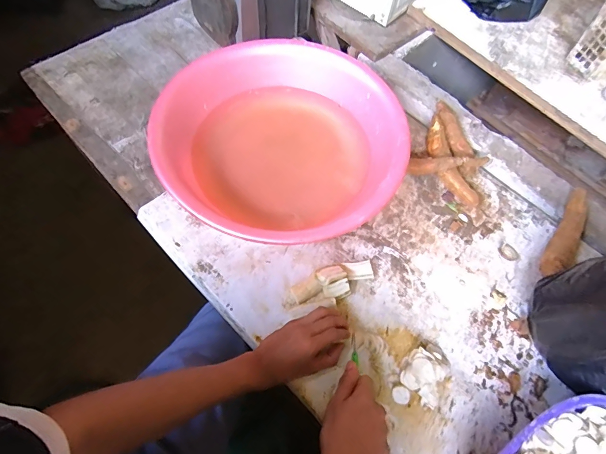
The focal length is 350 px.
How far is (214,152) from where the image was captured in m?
0.646

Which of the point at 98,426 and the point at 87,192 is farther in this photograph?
the point at 87,192

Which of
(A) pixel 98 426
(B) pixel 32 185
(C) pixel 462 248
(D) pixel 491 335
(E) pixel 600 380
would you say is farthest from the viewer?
(B) pixel 32 185

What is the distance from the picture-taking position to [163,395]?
14.08 inches

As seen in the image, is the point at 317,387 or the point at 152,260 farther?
the point at 152,260

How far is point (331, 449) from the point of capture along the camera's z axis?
1.280 ft

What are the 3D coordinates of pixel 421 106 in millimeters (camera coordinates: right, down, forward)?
(259, -265, 775)

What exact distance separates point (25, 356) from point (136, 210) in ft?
2.747

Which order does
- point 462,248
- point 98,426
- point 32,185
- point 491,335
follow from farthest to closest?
point 32,185, point 462,248, point 491,335, point 98,426

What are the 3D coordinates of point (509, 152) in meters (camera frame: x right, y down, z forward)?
(0.421, -0.153, 0.721)

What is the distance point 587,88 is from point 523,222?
37.7 centimetres

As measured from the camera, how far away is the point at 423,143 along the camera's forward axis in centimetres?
72.8

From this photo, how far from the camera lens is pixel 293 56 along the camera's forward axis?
687 millimetres

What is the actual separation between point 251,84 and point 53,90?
17.04 inches

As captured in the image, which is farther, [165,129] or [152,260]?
[152,260]

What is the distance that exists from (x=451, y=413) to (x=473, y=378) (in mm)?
64

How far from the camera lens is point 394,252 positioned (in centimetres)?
62.0

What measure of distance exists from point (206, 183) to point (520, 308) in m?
0.567

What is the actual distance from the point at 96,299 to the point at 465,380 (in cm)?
116.6

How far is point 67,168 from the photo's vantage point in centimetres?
126.0

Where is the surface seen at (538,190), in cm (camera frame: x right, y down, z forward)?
(46.0, -7.2, 68.8)

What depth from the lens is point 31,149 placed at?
1.296 meters

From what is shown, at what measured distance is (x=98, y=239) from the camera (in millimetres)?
1244
